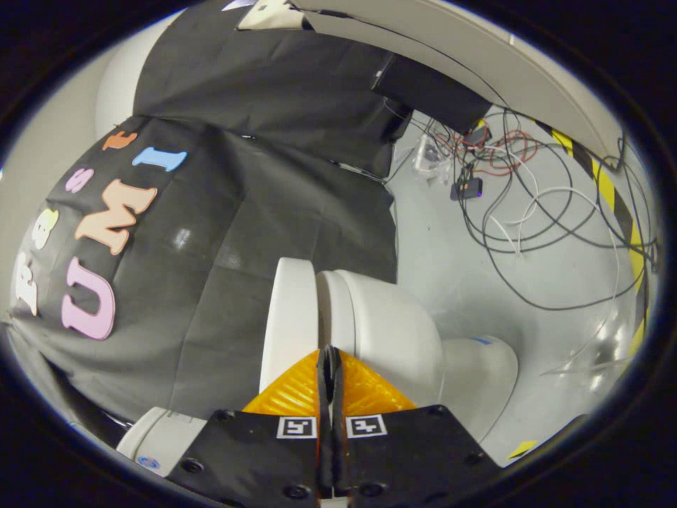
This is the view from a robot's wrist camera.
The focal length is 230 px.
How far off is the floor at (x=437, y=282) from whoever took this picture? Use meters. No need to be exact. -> 0.61 meters
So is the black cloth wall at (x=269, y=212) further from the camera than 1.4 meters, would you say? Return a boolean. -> False
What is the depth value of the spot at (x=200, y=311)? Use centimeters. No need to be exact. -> 59 centimeters
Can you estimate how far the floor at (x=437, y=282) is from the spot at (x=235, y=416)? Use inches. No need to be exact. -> 25 inches
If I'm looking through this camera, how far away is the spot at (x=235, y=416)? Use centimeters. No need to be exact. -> 6 centimeters
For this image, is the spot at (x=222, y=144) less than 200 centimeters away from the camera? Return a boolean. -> True
